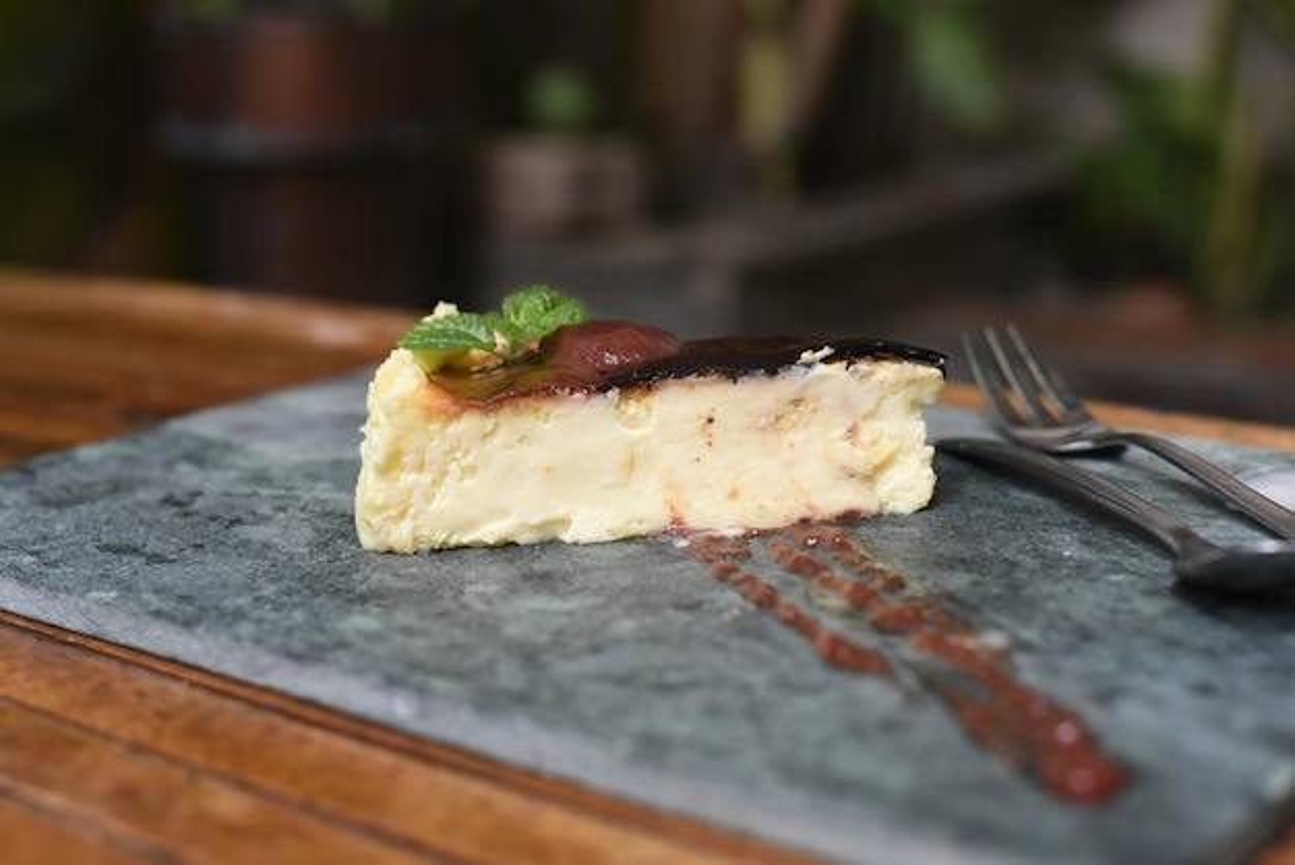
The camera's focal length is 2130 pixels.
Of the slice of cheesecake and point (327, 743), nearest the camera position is point (327, 743).
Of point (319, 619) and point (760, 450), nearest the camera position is point (319, 619).
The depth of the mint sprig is 15.2 inches.
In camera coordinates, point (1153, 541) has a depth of 14.3 inches.
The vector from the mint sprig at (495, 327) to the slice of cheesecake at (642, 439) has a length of 1.3 inches.
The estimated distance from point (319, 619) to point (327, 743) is 1.3 inches.
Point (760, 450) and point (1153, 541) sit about 2.8 inches from each other.
